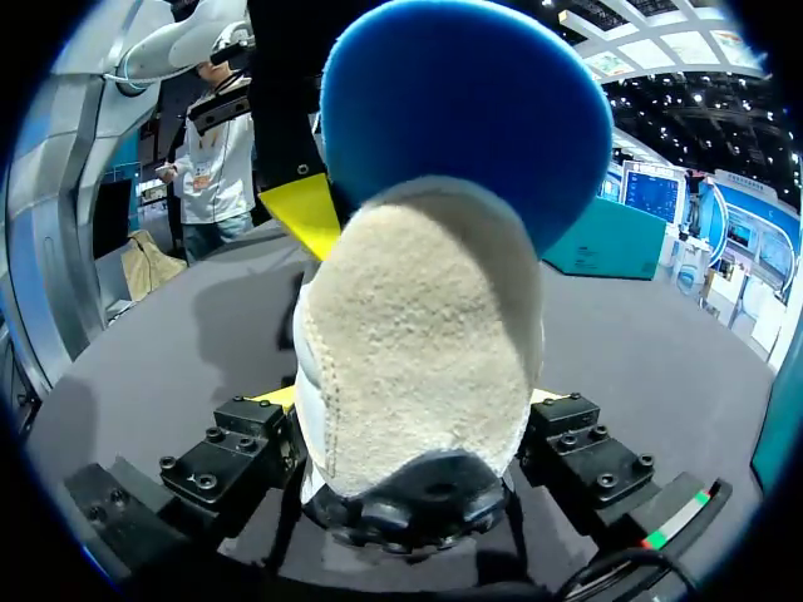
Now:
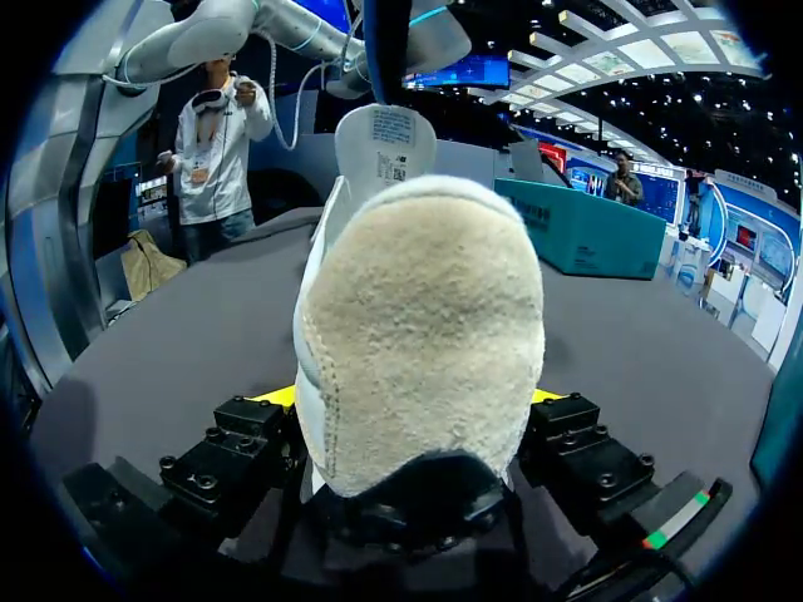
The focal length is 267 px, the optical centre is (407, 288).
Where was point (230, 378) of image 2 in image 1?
[228, 378]
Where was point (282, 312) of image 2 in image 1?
[280, 313]
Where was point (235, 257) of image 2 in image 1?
[234, 258]
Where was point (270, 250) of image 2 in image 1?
[269, 250]
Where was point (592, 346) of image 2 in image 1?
[592, 346]
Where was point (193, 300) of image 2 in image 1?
[192, 300]
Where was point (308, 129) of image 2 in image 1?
hidden
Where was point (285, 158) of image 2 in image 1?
hidden
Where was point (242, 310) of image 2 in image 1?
[241, 310]
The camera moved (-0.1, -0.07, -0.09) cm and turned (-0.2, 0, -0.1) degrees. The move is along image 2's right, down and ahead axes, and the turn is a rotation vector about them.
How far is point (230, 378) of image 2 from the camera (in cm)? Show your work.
In image 1: (228, 378)
Lens distortion: too large to triangulate
Depth by eye ~ 14.7 cm
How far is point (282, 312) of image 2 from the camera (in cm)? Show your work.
In image 1: (280, 313)
Lens distortion: too large to triangulate
Depth by eye ~ 23.3 cm
